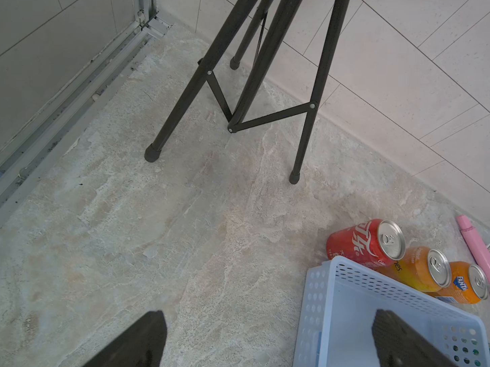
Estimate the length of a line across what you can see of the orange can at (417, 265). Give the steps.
Actual span ≈ 6.2 cm
Edge pixels: (408, 285), (426, 247)
Apparent span = √((426 − 408)² + (285 − 247)²) = 42 px
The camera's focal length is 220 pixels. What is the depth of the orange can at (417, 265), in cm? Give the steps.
Distance from the camera = focal length × actual span ÷ apparent span = 220 × 6.2 ÷ 42 = 32.5 cm
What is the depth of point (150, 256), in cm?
28.4
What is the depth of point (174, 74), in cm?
38.7
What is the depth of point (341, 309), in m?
0.37
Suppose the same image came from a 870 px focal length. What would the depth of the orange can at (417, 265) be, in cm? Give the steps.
Distance from the camera = focal length × actual span ÷ apparent span = 870 × 6.2 ÷ 42 = 128.4 cm
